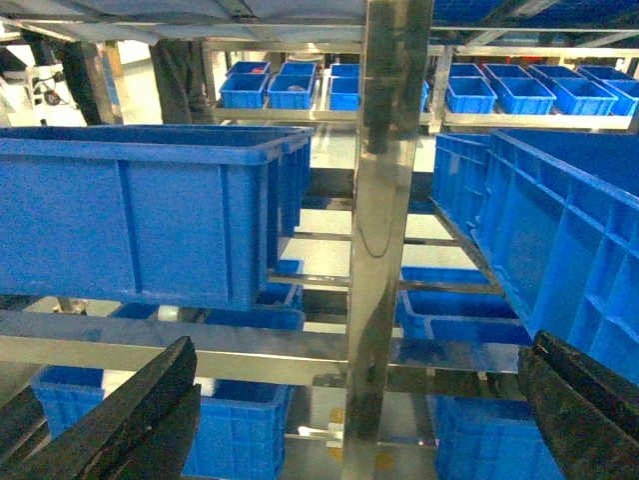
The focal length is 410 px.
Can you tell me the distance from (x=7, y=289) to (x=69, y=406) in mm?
313

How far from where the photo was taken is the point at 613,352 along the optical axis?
0.28 metres

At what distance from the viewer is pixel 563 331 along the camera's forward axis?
1.154ft

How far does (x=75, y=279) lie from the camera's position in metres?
0.45

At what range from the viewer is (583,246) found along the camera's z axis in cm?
32.7

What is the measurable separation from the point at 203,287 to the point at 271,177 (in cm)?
14.9

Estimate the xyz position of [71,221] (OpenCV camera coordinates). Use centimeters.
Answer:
(-27.2, -3.1, 42.1)

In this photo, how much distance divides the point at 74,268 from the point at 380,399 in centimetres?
36.2

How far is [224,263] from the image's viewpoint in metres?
0.42

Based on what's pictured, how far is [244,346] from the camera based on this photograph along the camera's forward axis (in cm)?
40.1

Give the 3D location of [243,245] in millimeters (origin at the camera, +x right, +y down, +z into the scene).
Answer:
(-91, -5, 421)

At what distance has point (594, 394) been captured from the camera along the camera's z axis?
78 millimetres

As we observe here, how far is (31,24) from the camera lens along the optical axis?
75.1cm

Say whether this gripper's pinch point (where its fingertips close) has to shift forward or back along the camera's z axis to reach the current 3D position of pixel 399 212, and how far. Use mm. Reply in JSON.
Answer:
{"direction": "forward", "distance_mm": 206}

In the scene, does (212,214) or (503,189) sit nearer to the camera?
(212,214)

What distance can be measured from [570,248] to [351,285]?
0.628 ft

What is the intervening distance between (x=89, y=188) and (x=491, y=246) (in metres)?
0.51

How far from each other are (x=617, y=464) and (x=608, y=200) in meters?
0.27

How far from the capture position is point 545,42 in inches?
36.11

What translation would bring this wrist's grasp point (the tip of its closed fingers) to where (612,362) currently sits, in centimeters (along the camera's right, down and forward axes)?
(19.0, 5.6, 18.3)

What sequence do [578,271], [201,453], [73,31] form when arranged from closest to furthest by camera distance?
[578,271], [201,453], [73,31]

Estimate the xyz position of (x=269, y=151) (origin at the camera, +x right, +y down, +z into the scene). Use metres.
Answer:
(-0.060, -0.096, 0.392)

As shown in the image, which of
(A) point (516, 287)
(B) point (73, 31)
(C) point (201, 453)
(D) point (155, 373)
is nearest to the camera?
(D) point (155, 373)

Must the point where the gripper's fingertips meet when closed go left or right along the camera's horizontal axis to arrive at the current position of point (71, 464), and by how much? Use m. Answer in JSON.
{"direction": "left", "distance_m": 0.048}

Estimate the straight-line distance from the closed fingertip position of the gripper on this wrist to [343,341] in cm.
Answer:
31.5

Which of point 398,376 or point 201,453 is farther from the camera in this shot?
point 201,453

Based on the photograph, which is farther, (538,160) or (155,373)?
(538,160)
